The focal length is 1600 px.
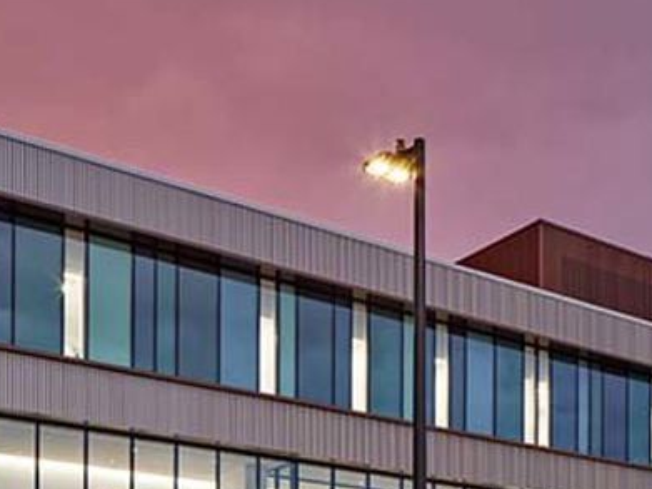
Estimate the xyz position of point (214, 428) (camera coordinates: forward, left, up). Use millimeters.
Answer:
(42179, 2945, -4844)

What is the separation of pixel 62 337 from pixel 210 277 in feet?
16.1

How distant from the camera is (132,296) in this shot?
1621 inches

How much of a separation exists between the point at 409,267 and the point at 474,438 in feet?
18.8

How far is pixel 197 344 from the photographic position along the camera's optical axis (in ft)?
139

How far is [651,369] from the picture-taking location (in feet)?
181

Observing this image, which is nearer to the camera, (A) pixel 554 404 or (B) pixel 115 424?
(B) pixel 115 424

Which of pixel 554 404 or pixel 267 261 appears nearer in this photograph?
pixel 267 261

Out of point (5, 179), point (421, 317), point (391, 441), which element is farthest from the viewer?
point (391, 441)

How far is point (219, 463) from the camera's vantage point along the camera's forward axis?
43010 mm

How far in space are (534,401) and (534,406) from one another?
0.53 feet

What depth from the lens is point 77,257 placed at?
40.2 metres

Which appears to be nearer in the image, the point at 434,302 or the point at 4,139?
the point at 4,139

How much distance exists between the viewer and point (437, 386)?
48.2m

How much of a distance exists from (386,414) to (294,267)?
570 centimetres

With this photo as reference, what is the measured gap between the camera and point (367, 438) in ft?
150

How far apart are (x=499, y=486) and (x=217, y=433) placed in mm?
11290

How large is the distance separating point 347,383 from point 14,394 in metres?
11.1

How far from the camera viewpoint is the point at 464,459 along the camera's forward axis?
1896 inches

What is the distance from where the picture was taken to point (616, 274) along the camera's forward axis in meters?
55.6

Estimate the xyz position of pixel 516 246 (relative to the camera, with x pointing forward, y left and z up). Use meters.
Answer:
(54.82, -6.53, -0.06)

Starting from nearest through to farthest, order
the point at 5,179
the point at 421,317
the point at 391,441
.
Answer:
the point at 421,317 < the point at 5,179 < the point at 391,441

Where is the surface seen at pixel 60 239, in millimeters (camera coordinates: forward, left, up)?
(39941, 6563, 114)
